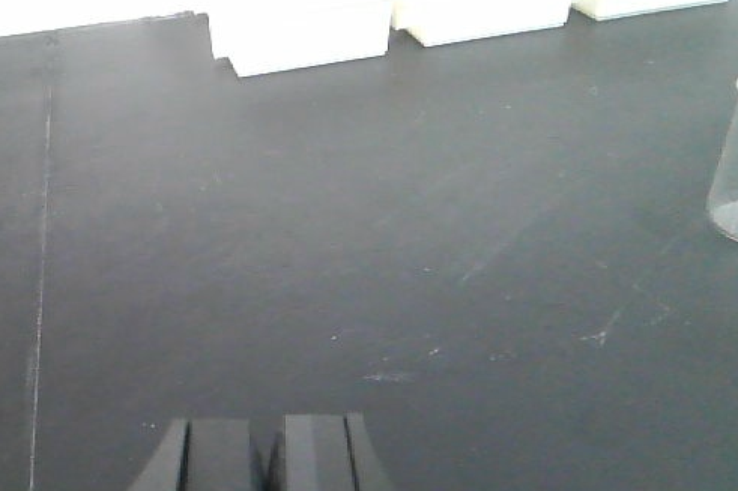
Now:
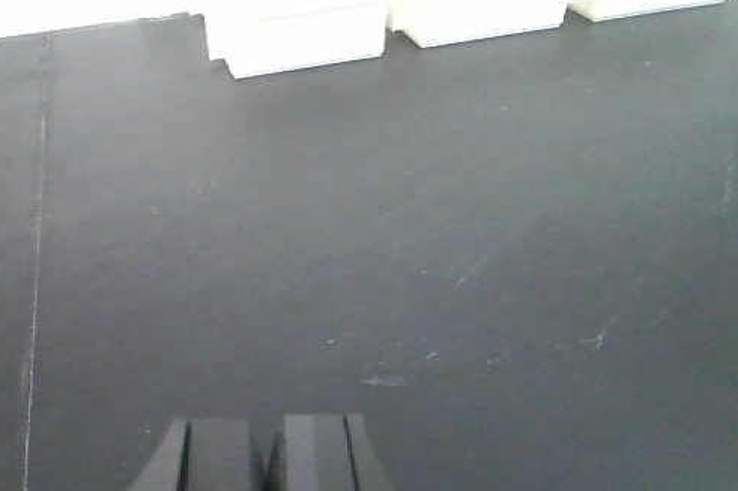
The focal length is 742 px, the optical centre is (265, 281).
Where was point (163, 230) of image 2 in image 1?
[167, 227]
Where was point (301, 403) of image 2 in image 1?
[305, 398]
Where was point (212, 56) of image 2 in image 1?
[216, 54]
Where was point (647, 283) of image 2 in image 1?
[650, 280]
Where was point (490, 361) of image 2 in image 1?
[494, 357]
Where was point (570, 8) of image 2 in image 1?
[574, 7]
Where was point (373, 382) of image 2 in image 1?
[377, 378]
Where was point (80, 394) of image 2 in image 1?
[85, 389]
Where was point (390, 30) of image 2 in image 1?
[393, 29]
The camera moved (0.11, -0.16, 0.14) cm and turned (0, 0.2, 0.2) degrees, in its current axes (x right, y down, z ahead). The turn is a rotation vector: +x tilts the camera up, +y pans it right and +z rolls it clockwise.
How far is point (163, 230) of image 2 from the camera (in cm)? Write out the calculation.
Same point in image 1: (167, 227)
Lens distortion: small
Corrected for the turn = (167, 227) rotated by (0, -0.2, -0.2) degrees = (164, 227)
Disparity in y = 227 - 230 = -3 px, too small to triangulate
Depth by eye ~ 42.8 cm
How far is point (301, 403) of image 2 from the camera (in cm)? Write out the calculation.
Same point in image 1: (305, 398)
Lens distortion: small
Corrected for the turn = (305, 398) rotated by (0, -0.2, -0.2) degrees = (303, 398)
Disparity in y = 398 - 403 = -5 px, too small to triangulate
Depth by eye ~ 31.3 cm
